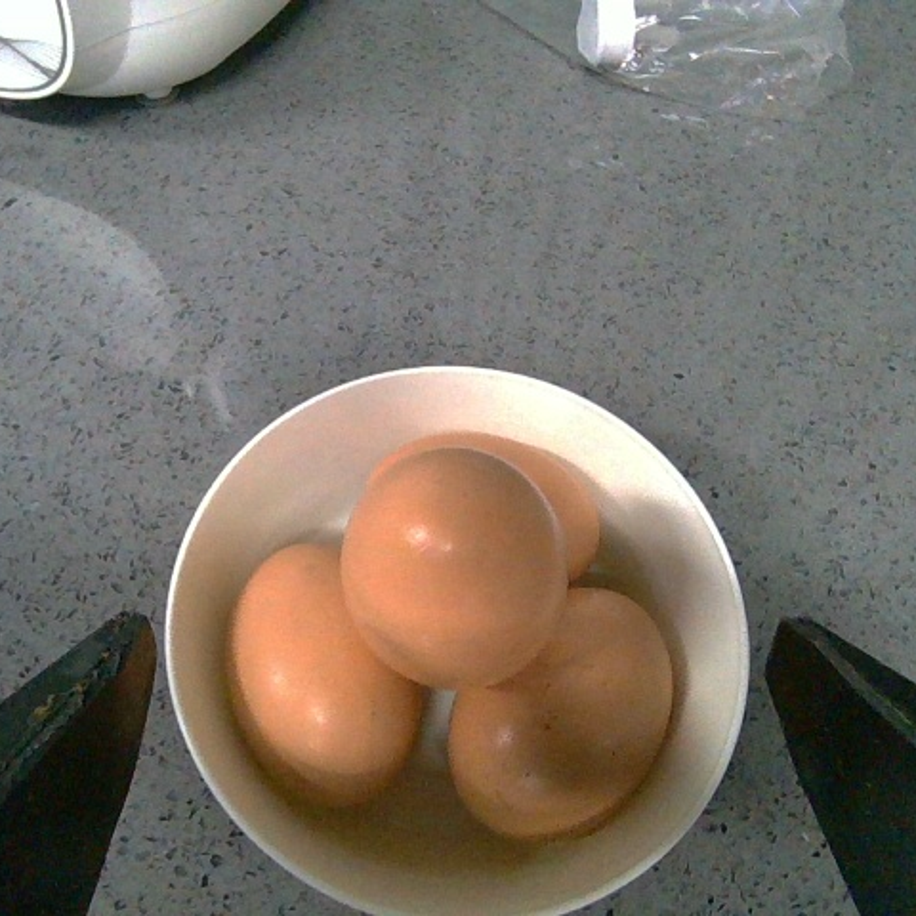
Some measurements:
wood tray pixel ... not found
the top egg near (455, 565) grip opening ... 3.9 centimeters
bowl position in the image ... (271, 468)
